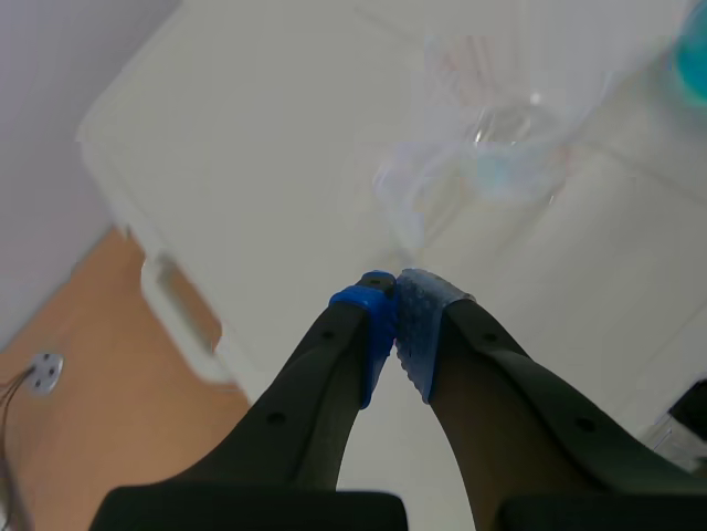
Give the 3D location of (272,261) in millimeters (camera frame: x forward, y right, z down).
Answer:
(325, -63, -10)

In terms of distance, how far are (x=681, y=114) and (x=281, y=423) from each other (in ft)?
0.988

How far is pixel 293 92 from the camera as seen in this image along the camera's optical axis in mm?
367

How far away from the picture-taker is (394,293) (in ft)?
0.391

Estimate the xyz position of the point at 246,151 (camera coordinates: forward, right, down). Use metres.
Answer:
(0.366, -0.093, -0.105)

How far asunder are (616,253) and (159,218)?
349 mm

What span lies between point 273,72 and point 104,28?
32.3 centimetres

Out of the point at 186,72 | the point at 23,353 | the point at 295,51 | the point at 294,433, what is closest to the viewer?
the point at 294,433

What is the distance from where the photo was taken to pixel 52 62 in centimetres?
53.0

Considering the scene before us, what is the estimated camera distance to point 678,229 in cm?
23.8

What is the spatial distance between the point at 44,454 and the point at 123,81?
555 millimetres

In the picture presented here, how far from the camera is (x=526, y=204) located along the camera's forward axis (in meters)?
0.272

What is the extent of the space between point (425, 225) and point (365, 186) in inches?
2.23

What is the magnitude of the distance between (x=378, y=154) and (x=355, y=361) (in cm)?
25.1

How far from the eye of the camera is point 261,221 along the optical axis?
340 mm

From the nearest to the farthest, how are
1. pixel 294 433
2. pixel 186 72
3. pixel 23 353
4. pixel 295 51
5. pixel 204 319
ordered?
1. pixel 294 433
2. pixel 204 319
3. pixel 295 51
4. pixel 186 72
5. pixel 23 353

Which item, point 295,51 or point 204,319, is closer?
point 204,319

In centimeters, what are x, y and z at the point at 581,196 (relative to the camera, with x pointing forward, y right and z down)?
(26.2, 13.6, -4.8)

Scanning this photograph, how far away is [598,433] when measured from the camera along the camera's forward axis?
62mm

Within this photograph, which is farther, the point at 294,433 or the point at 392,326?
the point at 392,326

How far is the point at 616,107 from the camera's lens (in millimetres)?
269

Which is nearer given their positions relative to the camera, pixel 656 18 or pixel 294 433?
pixel 294 433

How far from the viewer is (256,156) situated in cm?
36.0
